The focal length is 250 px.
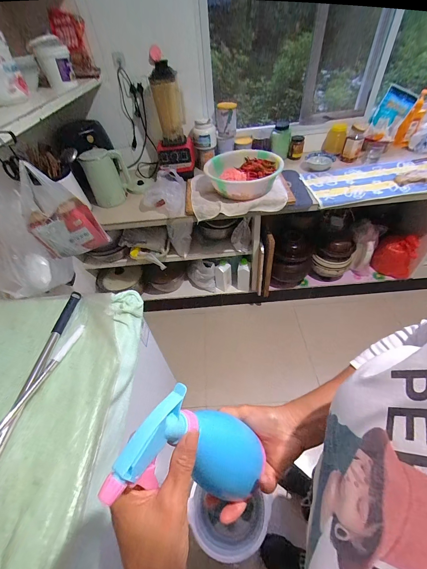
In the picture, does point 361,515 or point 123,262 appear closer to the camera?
point 361,515

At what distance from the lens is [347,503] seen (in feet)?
0.597

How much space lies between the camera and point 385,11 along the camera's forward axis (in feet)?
4.480

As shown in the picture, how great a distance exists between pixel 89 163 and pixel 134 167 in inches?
14.51

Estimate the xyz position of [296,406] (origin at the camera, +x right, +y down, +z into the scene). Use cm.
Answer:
(11.2, 16.5, 33.2)

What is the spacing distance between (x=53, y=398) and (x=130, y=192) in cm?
102.3

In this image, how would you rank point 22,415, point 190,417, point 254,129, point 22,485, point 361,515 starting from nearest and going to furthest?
point 361,515
point 190,417
point 22,485
point 22,415
point 254,129

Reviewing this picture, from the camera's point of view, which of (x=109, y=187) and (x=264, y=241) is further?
(x=264, y=241)

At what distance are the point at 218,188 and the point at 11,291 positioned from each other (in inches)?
34.73

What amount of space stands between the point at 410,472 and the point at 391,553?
46 millimetres

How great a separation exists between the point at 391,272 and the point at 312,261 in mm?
533

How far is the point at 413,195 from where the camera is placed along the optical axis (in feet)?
3.629

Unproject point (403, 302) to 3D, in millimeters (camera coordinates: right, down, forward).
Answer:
(1235, 114, 1602)

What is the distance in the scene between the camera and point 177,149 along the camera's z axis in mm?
1204

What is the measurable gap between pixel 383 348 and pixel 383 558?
0.813ft

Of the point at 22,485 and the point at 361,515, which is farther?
the point at 22,485

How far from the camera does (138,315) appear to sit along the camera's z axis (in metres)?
0.721

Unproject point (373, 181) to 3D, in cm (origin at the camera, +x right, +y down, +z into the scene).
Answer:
(76.5, -49.4, 117.9)

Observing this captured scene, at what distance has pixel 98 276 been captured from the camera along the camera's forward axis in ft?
4.934

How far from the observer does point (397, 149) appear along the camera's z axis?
1.365 metres

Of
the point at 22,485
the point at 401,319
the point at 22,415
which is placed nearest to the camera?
the point at 22,485

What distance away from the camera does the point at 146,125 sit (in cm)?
124.1

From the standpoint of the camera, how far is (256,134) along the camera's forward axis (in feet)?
4.452
